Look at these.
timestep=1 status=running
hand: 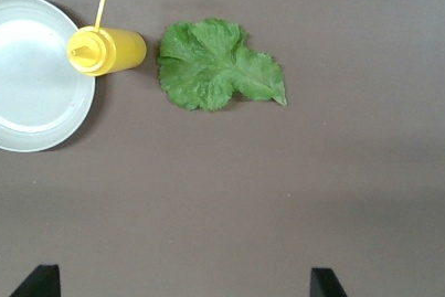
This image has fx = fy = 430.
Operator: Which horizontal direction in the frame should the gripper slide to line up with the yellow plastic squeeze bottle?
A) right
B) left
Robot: B
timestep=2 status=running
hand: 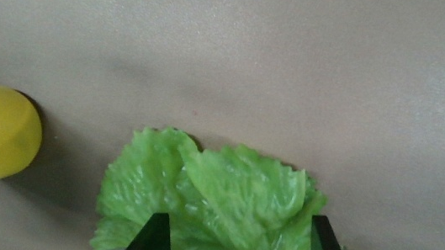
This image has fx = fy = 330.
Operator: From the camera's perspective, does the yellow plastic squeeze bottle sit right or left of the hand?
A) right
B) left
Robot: B
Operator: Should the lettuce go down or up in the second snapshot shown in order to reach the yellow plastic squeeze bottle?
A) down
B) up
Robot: B
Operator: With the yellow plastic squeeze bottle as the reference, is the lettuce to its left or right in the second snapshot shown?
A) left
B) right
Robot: B
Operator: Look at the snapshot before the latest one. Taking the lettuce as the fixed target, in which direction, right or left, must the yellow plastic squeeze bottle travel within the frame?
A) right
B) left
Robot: A
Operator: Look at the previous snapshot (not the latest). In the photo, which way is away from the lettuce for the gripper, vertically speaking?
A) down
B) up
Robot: A
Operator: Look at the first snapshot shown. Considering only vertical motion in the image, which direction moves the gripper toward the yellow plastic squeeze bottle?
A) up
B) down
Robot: A
